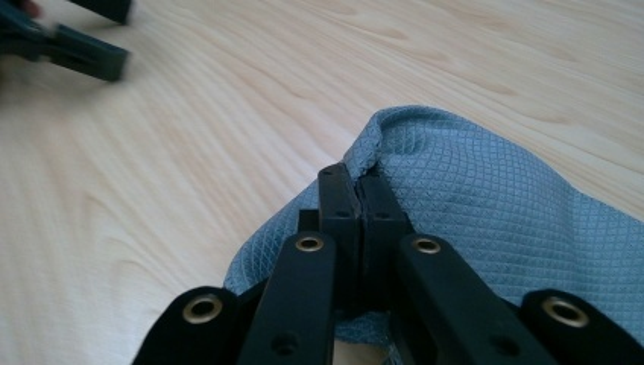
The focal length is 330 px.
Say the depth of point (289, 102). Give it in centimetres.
20.3 centimetres
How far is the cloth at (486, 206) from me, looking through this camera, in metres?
0.101 metres
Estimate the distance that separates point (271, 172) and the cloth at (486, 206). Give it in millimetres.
107 millimetres
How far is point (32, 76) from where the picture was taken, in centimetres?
23.1 centimetres
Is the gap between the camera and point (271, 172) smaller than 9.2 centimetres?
nope
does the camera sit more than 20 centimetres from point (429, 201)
nope
